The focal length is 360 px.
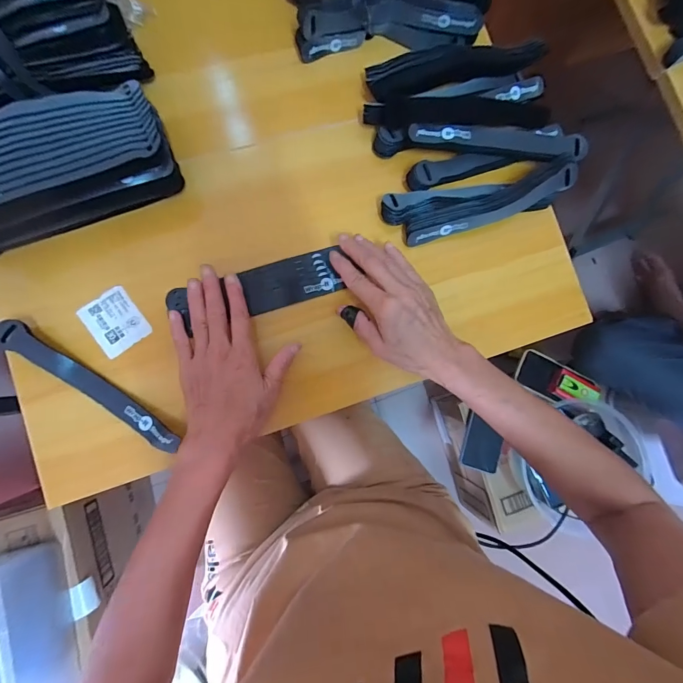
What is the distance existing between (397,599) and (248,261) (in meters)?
0.347

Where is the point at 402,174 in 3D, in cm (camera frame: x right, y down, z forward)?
(6.8, -18.7, 40.7)

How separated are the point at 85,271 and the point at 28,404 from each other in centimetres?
14.4

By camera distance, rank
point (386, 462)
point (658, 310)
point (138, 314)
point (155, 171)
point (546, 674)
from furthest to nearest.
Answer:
point (658, 310), point (386, 462), point (138, 314), point (155, 171), point (546, 674)

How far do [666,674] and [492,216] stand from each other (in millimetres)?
366

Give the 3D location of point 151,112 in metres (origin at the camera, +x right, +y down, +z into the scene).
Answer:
(-0.166, -0.200, 0.318)

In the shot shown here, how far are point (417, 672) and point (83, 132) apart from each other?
18.13 inches

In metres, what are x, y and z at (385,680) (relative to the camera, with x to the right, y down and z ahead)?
(0.024, 0.182, 0.195)

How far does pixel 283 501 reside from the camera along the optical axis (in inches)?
17.59

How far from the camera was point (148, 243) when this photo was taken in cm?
41.3

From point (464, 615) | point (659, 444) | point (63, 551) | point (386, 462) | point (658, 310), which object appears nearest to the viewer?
point (464, 615)

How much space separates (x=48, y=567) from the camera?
1.631 feet

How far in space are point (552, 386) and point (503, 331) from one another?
0.378m

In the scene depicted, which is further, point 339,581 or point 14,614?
point 14,614

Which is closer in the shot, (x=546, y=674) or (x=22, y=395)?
(x=546, y=674)

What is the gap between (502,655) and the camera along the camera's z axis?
198 mm

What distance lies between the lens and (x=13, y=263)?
368 millimetres

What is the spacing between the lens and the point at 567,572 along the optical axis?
0.594 meters

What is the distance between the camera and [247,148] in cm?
40.2

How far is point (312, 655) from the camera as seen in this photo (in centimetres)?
22.6

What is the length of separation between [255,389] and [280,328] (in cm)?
8.5

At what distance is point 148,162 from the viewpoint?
1.063 ft

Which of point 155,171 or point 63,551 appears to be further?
point 63,551
